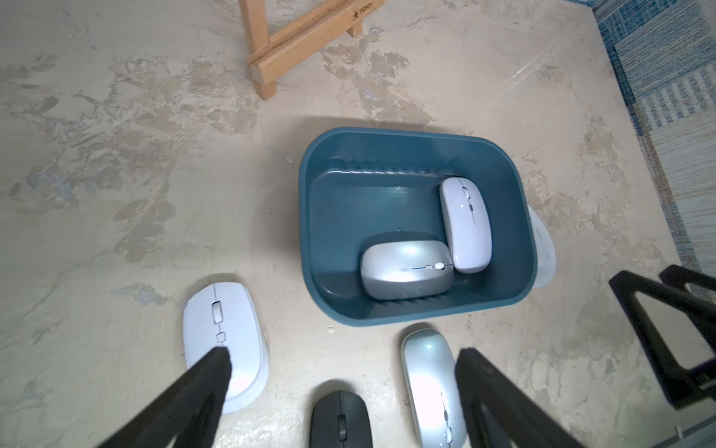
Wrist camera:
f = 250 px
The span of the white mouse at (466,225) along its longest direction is 109 mm.
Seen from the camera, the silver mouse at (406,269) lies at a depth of 258 mm.
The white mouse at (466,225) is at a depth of 289 mm.
